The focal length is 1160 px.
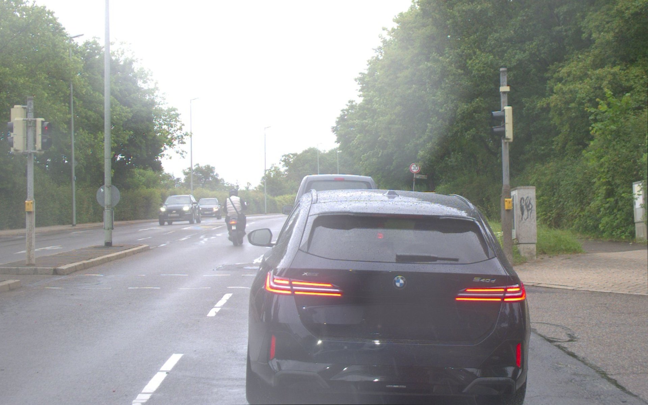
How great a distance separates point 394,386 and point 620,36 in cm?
2770

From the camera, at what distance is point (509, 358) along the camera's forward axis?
677 cm

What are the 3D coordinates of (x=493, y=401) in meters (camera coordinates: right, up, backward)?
(1.00, -1.18, -6.77)

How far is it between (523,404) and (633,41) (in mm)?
33486

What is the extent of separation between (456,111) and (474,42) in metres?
6.89

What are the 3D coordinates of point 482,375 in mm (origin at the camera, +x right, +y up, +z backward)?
(930, -1018, -6694)

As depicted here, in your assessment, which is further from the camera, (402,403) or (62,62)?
(62,62)

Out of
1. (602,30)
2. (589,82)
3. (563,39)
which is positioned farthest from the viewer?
(563,39)

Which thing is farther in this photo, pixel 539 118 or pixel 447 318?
pixel 539 118

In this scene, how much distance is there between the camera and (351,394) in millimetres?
6649

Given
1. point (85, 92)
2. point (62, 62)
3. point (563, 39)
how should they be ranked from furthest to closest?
1. point (85, 92)
2. point (62, 62)
3. point (563, 39)

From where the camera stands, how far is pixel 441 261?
6.82m

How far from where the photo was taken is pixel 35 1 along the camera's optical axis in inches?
2315

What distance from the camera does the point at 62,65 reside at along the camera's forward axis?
2266 inches

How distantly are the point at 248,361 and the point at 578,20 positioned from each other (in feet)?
122

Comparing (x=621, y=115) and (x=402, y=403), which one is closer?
(x=402, y=403)

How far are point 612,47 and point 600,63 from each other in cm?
55

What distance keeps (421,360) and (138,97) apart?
74.2m

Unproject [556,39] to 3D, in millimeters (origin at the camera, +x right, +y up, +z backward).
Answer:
(7790, 5257, -38493)

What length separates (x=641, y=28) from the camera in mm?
33413

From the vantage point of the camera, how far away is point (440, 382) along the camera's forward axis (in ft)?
22.2

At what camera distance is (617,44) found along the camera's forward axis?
32.6m

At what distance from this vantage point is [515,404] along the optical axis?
22.1ft
